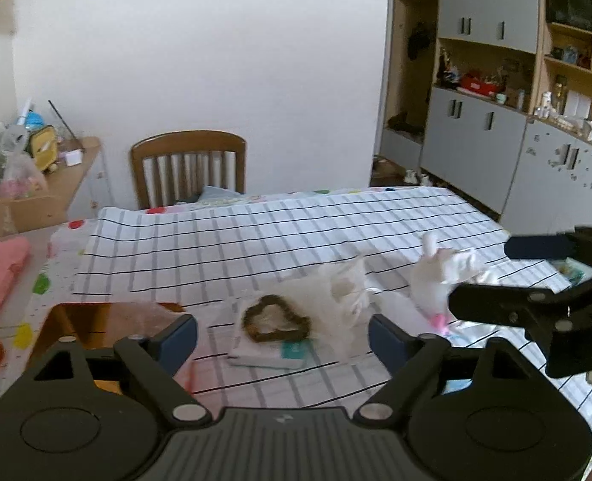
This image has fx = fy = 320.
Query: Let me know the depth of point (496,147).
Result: 202.2 cm
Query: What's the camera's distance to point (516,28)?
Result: 148.1 cm
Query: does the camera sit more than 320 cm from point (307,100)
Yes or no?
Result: no
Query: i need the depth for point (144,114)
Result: 109.6 cm
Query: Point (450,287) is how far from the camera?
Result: 39.1 cm
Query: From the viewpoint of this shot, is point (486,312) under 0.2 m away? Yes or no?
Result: yes
